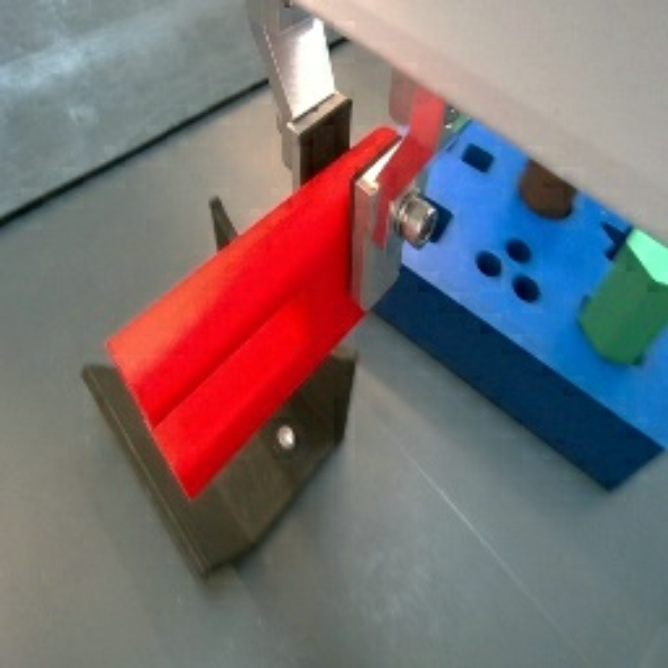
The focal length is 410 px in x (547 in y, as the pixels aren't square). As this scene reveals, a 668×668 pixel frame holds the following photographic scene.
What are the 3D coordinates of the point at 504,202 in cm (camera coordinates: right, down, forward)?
(13.5, -7.5, 30.6)

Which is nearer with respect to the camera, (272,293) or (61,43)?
(272,293)

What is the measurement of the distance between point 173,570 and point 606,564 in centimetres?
25.3

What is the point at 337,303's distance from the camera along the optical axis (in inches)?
6.08

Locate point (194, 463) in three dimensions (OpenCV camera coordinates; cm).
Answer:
(-4.2, 3.1, 12.9)

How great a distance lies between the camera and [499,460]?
0.874ft

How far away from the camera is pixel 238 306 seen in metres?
0.124

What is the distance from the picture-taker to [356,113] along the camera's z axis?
43.4 cm

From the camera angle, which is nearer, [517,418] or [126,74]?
[517,418]

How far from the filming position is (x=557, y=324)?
256 millimetres

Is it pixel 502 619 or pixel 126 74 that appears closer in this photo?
pixel 502 619

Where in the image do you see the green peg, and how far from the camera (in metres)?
(627,290), 0.223 metres

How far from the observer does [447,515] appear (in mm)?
248

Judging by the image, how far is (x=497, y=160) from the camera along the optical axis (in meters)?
0.329

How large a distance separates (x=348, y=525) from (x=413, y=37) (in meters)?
0.210

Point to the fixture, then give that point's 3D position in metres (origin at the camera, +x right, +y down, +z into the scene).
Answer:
(241,478), at (-0.051, 0.065, 0.243)

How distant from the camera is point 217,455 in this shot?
134 mm

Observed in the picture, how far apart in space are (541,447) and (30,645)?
30.9cm

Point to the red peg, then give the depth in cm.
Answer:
(233, 337), 12.5 cm

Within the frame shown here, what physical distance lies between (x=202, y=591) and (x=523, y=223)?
28.0 cm
